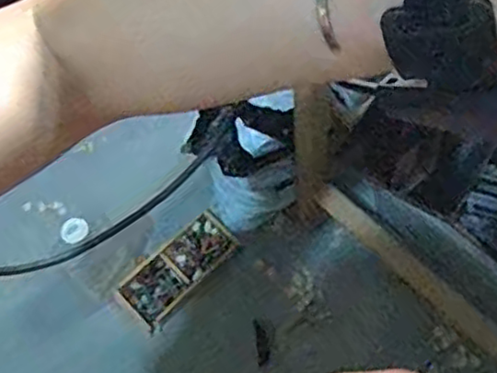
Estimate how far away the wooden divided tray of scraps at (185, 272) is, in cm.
94.2
